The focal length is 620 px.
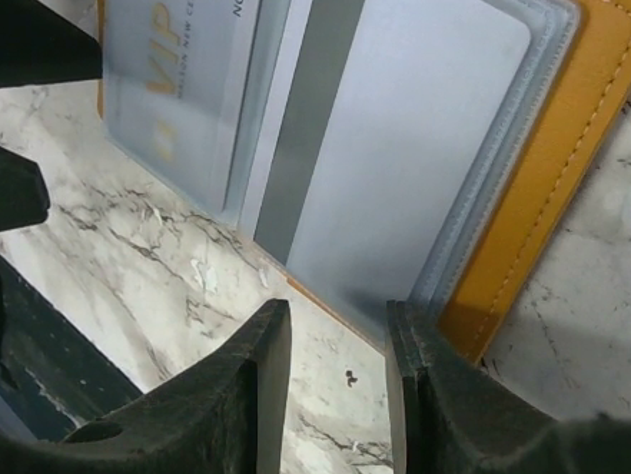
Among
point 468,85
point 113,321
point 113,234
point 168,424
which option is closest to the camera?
point 168,424

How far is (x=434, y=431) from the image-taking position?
7.2 centimetres

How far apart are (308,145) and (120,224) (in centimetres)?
12.7

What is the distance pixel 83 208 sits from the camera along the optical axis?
0.886ft

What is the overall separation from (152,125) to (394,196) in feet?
0.292

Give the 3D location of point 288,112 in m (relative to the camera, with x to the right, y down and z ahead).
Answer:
(-0.006, -0.030, 0.152)

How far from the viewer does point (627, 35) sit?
101 millimetres

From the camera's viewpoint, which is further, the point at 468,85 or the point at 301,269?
the point at 301,269

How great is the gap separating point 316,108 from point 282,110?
0.44 inches

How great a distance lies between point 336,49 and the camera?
0.136 metres

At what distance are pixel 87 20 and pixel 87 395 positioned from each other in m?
0.201

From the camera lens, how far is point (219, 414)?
0.082 meters

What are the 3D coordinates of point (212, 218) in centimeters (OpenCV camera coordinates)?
(-3.1, -0.6, 19.0)

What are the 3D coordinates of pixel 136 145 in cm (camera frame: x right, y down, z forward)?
(-5.7, -2.9, 20.4)

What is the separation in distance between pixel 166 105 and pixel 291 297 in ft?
0.221

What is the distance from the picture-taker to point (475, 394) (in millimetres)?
86

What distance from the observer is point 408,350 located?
4.25 inches

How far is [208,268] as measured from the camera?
0.719ft

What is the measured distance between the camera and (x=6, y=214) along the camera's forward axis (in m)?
0.138

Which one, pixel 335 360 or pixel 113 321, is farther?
pixel 113 321

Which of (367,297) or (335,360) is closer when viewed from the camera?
(367,297)

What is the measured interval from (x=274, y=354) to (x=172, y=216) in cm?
11.8

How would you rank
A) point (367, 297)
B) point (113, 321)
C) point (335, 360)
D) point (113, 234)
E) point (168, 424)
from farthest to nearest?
1. point (113, 321)
2. point (113, 234)
3. point (335, 360)
4. point (367, 297)
5. point (168, 424)
